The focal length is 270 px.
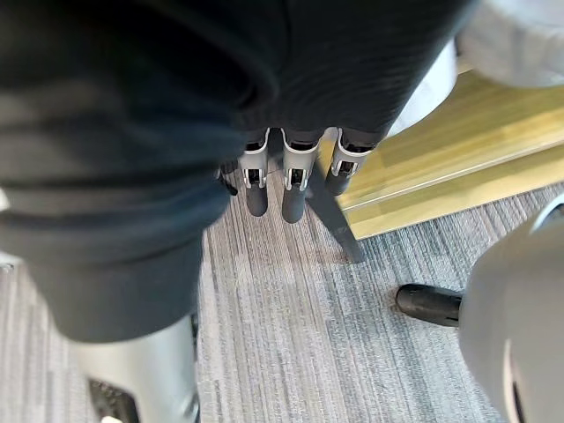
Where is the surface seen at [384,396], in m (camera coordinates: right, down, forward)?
(0.203, 0.326, 0.493)

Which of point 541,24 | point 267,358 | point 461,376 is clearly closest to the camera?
point 541,24

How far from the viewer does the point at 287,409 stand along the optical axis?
538mm

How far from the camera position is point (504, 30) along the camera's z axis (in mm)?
112

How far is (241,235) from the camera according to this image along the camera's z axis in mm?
665

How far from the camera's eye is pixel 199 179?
0.176 feet

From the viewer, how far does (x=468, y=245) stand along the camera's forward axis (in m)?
0.507

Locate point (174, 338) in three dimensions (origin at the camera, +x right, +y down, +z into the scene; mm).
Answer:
(-23, 27, 61)

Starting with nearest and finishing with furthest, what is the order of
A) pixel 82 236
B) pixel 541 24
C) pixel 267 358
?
pixel 82 236 → pixel 541 24 → pixel 267 358

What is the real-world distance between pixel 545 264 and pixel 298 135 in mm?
181

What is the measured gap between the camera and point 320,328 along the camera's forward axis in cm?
55.4

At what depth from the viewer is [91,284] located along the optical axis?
0.051 m

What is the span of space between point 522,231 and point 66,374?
1055mm

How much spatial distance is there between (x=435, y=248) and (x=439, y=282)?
6.4 centimetres

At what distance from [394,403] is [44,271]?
23.81 inches

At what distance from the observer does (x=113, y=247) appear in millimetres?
48

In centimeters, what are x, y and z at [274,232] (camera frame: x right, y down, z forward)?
(-0.2, 2.6, 63.8)

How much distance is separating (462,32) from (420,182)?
0.587 ft

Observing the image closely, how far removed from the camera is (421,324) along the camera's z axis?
0.502 meters

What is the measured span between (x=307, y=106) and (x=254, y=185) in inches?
3.50

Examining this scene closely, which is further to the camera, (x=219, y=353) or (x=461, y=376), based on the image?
(x=219, y=353)

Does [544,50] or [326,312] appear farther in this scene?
[326,312]

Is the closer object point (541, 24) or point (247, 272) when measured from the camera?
point (541, 24)
